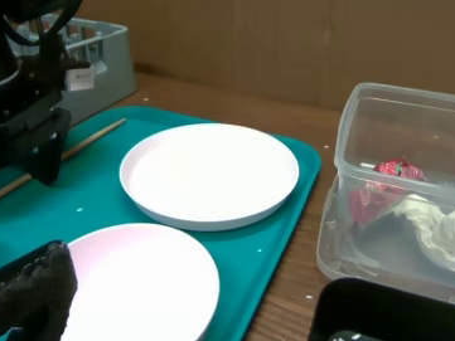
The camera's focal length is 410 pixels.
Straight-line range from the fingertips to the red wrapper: 223 millimetres.
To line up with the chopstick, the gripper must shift left.
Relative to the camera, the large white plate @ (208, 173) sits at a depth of 446 millimetres.
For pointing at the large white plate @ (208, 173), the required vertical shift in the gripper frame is down.
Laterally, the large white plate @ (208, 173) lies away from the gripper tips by 66 millimetres left.
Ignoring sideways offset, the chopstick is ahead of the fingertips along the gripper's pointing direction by 257 millimetres.
